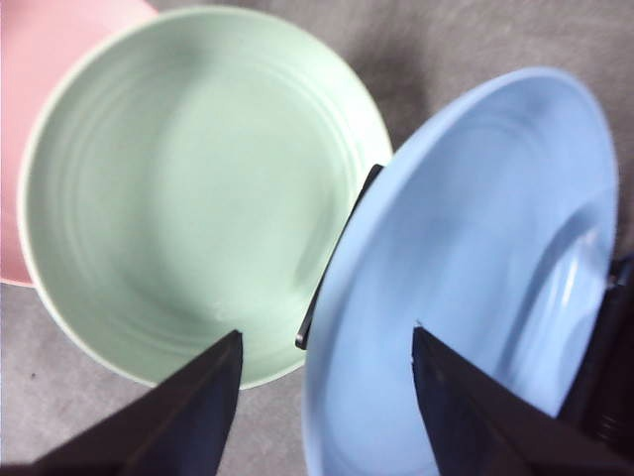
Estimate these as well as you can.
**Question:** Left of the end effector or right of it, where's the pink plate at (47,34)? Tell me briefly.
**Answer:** Hmm, left.

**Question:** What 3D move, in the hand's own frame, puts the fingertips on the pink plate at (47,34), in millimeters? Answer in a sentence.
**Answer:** It's 191 mm to the left, 91 mm up and 232 mm forward.

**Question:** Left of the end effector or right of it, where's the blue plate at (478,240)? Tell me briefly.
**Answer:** Hmm, right.

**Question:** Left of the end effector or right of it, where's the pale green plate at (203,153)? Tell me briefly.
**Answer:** Hmm, left.

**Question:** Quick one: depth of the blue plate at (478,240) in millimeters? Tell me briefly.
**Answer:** Somewhere near 196 mm.

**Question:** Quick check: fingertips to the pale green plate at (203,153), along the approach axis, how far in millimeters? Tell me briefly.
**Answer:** Roughly 139 mm ahead of the tips.

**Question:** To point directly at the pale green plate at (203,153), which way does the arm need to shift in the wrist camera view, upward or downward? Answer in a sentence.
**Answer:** Head up to aim at the pale green plate at (203,153).

